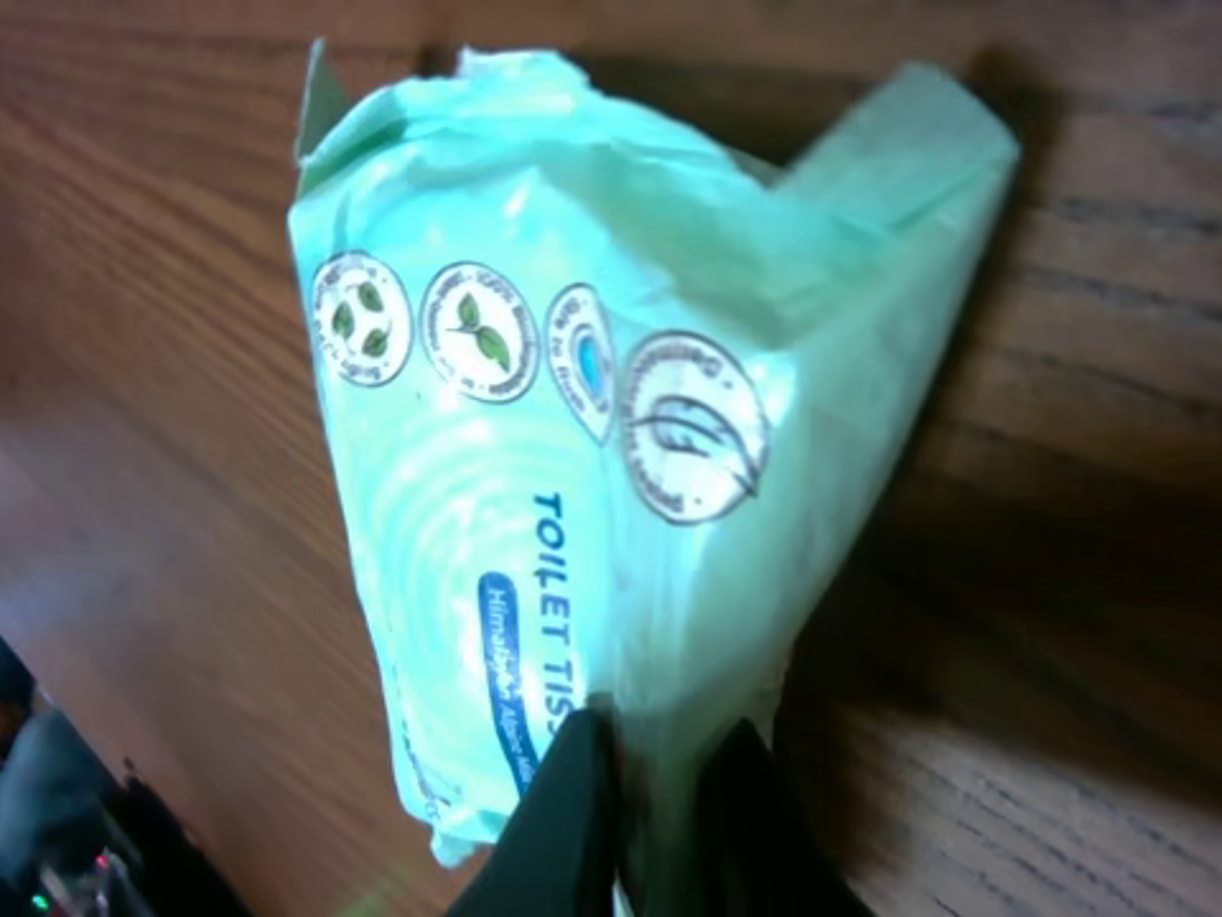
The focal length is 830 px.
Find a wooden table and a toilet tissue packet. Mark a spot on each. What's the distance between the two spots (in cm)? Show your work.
Wooden table: at (1202, 635), depth ≈ 7.2 cm
Toilet tissue packet: at (617, 510), depth ≈ 7.3 cm
Gap across the image ≈ 5.3 cm
Depth gap = 7.3 - 7.2 = 0.1 cm
Total distance = sqrt(gap across the image^2 + depth gap^2) = sqrt(5.3^2 + 0.1^2) = 5.3 cm
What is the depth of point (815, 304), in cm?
6.3
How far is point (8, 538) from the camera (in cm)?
39.5
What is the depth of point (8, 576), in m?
0.437
